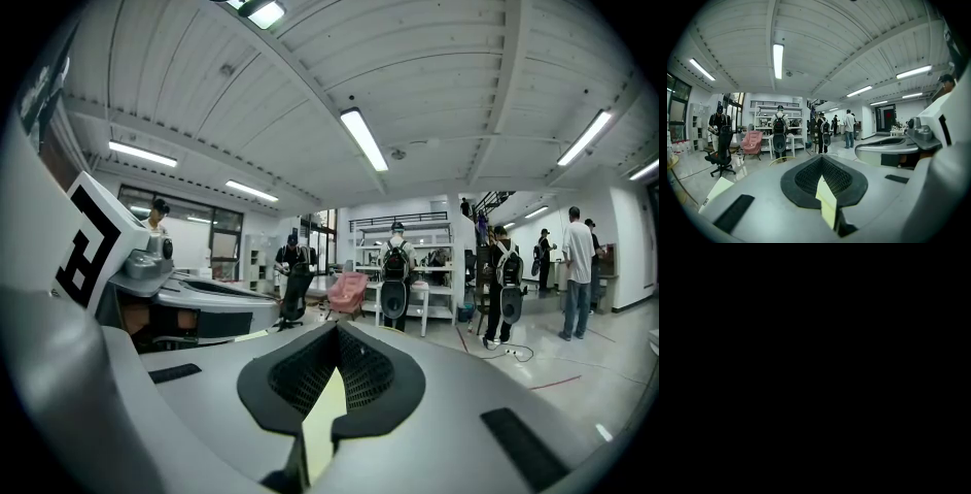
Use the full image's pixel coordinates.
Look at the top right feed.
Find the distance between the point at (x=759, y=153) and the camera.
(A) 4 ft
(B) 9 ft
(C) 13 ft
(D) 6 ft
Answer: D
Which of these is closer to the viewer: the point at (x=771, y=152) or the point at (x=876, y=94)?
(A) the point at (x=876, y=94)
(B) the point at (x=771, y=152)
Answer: B
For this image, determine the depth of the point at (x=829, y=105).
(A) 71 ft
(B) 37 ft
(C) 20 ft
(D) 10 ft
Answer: C
